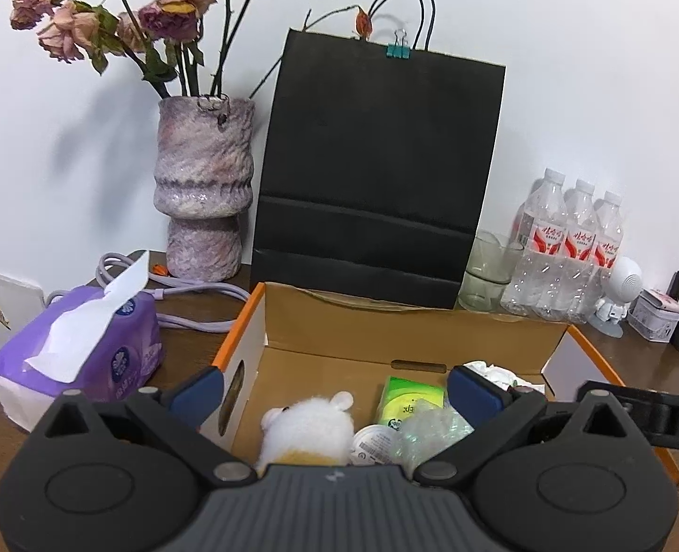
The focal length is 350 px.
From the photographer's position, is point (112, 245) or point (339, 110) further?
point (112, 245)

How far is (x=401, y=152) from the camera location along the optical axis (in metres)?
0.371

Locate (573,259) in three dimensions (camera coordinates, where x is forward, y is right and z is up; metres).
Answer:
(0.454, 0.359, 0.027)

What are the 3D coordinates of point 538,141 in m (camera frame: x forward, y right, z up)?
(0.447, 0.302, 0.206)

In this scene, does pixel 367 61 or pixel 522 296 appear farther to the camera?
pixel 522 296

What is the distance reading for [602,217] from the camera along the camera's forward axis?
0.449 m

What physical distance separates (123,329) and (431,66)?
0.397 metres

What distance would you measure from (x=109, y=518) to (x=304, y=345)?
30.5 centimetres

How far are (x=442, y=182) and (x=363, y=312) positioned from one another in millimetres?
175

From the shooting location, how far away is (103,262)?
0.394 metres

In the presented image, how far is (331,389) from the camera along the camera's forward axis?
0.306m

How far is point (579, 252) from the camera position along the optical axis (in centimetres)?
44.8

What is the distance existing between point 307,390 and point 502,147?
429 millimetres

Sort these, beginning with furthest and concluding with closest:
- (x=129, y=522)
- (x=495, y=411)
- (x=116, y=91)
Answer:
(x=116, y=91), (x=495, y=411), (x=129, y=522)

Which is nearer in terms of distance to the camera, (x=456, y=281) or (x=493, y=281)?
(x=456, y=281)

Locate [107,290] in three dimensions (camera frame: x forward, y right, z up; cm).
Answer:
(24.5, -19.1, -1.1)

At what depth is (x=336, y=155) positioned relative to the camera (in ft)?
1.239

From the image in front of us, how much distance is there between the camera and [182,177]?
37.4 cm

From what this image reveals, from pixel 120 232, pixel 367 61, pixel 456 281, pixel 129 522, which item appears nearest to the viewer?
pixel 129 522

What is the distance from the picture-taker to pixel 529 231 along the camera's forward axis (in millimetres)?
458

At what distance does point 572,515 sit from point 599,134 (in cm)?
61.2

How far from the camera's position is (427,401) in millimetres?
258

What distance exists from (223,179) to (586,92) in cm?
56.0
